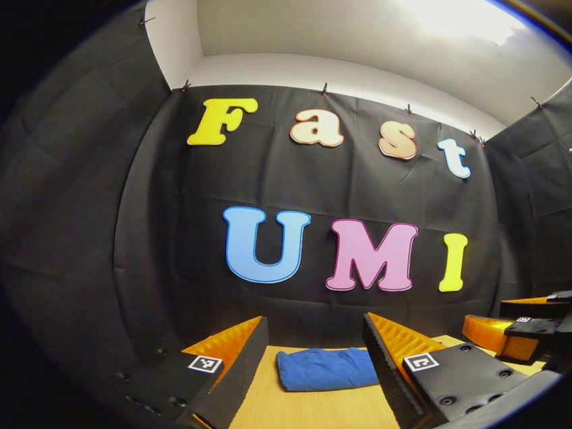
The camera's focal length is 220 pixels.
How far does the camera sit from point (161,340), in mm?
It's 607mm away.

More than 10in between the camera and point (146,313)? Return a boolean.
True

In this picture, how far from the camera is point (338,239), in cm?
Roughly 71.3cm from the viewpoint.

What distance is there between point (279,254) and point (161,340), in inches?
I'd say 25.3in.

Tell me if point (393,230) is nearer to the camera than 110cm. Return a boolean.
True

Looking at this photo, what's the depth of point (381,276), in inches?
That's 27.0in.

